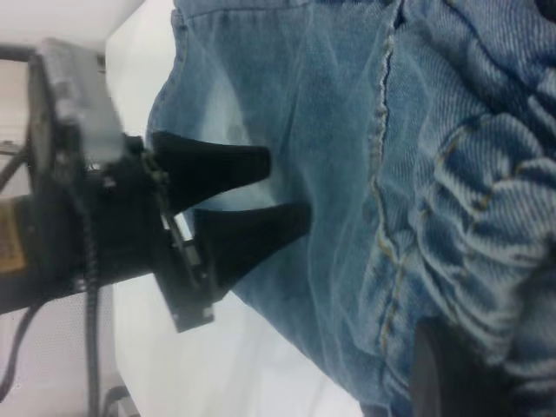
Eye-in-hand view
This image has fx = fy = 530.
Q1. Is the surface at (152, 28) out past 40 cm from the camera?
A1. Yep.

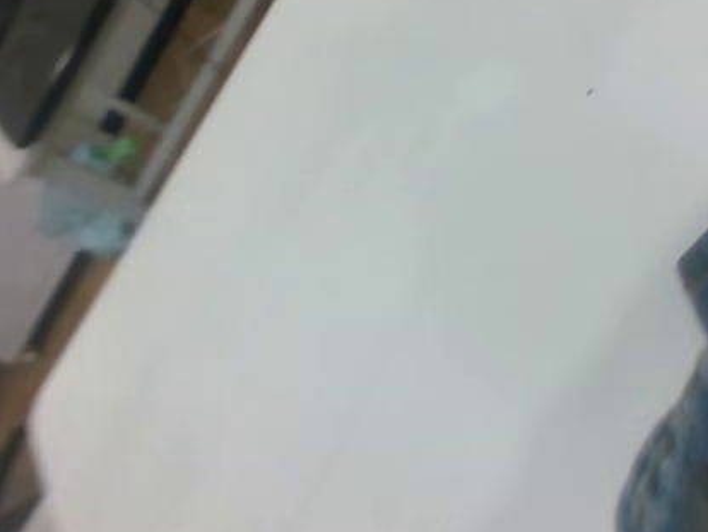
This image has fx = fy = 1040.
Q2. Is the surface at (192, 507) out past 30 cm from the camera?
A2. Yep.

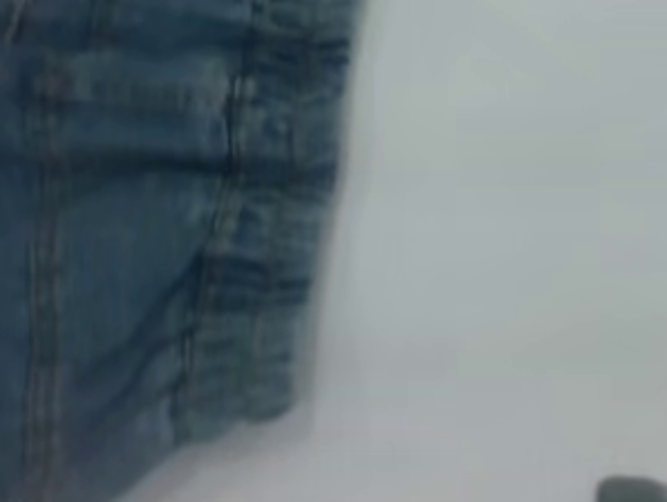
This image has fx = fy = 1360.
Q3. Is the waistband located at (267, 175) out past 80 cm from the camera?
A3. Nope.

